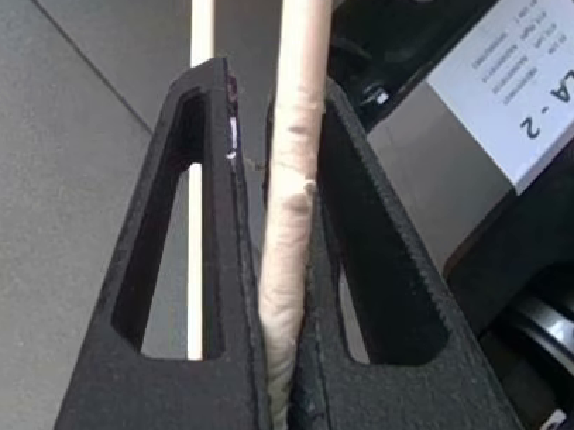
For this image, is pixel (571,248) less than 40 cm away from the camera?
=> No
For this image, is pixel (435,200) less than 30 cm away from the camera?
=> No
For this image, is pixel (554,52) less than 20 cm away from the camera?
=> No
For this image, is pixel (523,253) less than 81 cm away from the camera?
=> Yes
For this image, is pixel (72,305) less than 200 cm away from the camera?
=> Yes
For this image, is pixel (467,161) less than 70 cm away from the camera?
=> Yes
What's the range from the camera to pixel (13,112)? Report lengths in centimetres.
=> 69.0 cm
